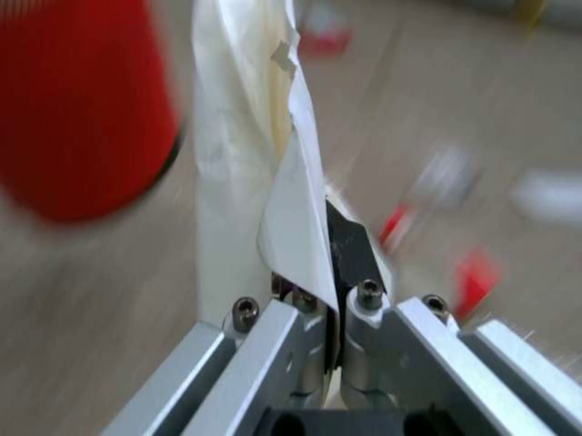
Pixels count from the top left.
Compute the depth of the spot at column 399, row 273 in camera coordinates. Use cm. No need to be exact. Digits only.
41
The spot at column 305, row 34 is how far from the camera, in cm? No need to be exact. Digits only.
106
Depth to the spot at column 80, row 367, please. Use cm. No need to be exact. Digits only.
31
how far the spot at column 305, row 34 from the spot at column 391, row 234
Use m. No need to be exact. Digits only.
0.82
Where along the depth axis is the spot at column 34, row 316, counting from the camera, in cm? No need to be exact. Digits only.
34
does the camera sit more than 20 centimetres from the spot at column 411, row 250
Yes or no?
yes
